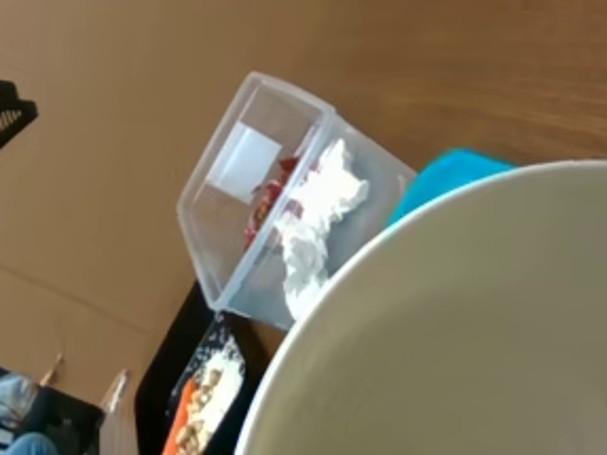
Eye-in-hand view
estimated depth of the surface at (201, 104):
1005 millimeters.
the surface at (284, 73)/the surface at (409, 411) closer to camera:
The surface at (409, 411).
true distance the surface at (60, 108) to the surface at (155, 216):
209 millimeters.
depth gap the surface at (60, 108) vs the surface at (597, 147):
545 millimeters.
the surface at (155, 216) observed depth:
1027 millimeters.
depth at the surface at (586, 60):
450 millimeters.
the surface at (201, 104) to the surface at (586, 60) dist:
647 millimeters.
